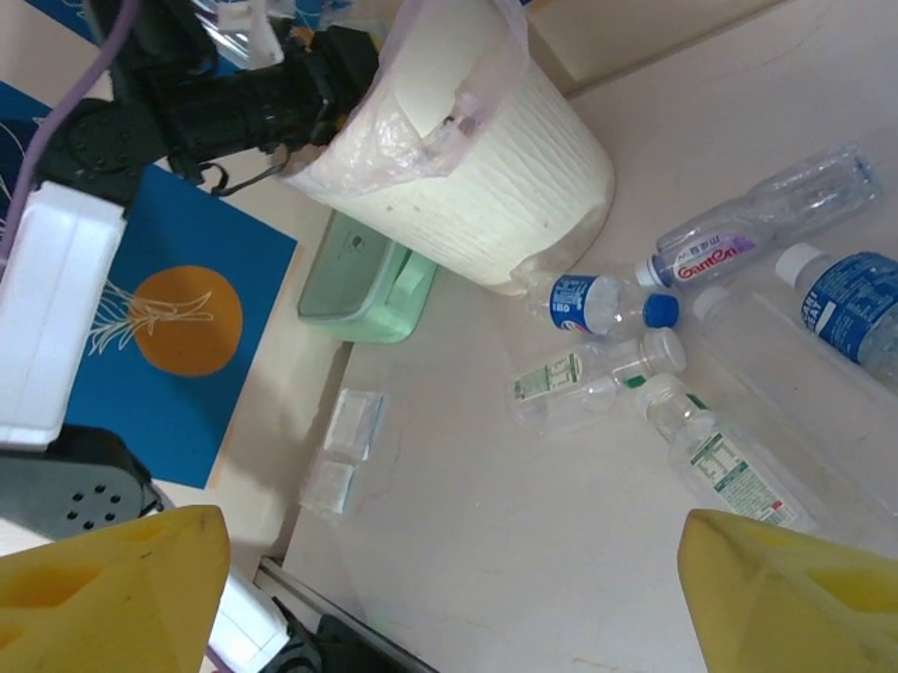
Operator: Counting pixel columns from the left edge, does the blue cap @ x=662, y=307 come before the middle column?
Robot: No.
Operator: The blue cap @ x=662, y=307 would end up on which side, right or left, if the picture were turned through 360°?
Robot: Right.
